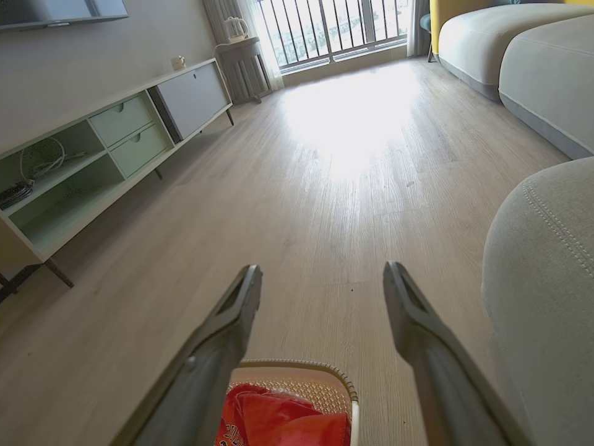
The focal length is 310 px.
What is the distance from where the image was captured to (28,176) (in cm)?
133.2

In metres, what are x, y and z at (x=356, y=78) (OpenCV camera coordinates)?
(0.564, -1.371, 2.868)

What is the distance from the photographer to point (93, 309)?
41.54 inches

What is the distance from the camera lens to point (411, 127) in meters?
1.535

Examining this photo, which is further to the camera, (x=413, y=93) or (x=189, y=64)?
(x=189, y=64)

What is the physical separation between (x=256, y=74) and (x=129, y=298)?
107.56 inches

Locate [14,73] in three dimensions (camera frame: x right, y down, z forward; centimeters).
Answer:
(-128.1, -67.9, 141.9)

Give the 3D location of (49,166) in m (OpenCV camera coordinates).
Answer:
(-1.038, -0.236, 1.334)

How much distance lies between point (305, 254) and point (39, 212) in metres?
1.293

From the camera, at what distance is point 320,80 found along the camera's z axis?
10.513 feet

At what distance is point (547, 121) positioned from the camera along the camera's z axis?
0.957 metres

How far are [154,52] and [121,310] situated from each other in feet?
6.769

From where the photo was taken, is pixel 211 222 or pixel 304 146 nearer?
pixel 211 222

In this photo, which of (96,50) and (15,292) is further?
(96,50)

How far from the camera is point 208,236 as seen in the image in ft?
3.994

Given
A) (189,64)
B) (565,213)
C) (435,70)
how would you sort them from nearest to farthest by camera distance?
1. (565,213)
2. (435,70)
3. (189,64)

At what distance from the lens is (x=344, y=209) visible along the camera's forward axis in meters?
1.096

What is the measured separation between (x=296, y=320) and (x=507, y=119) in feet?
4.247

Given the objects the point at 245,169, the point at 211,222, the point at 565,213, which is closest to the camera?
the point at 565,213

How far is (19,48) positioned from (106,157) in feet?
2.199

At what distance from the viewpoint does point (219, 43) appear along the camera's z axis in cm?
311.6

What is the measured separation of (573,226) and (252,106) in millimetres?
3146

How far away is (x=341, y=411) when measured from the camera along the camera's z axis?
443 millimetres
